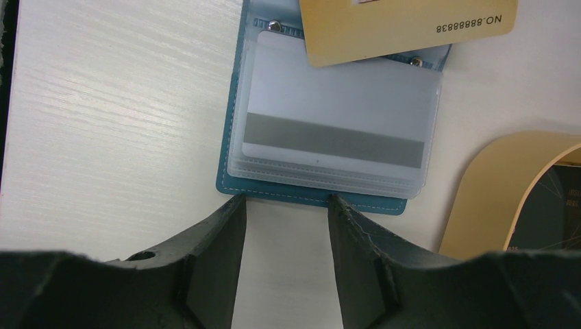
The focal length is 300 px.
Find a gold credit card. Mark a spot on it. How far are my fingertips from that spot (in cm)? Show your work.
Where the fingertips would meet: pixel (285, 199), depth ~ 15.0 cm
Gold credit card: pixel (355, 29), depth ~ 12.2 cm
Ahead = object depth - fingertip depth = 12.2 - 15.0 = -2.8 cm
Right of the fingertips ~ 2.9 cm
Down from the fingertips ~ -7.3 cm
Distance = sqrt(ahead**2 + right**2 + down**2) = sqrt((-2.8)**2 + 2.9**2 + (-7.3)**2) = 8.3 cm
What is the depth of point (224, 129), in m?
0.140
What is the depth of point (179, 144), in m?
0.140
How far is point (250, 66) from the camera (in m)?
0.122
